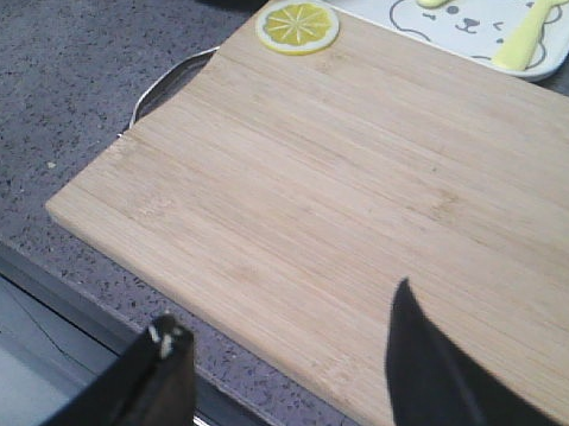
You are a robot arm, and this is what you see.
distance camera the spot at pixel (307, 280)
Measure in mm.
Approx. 297 mm.
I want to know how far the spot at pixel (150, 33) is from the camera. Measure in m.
Approx. 0.435 m.
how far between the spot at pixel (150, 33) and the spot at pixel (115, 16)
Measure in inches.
Approx. 1.5 in.
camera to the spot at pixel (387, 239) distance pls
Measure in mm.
Approx. 310 mm.
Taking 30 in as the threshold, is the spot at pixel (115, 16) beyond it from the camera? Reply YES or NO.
NO.
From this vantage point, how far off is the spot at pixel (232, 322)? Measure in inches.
Approx. 11.3 in.
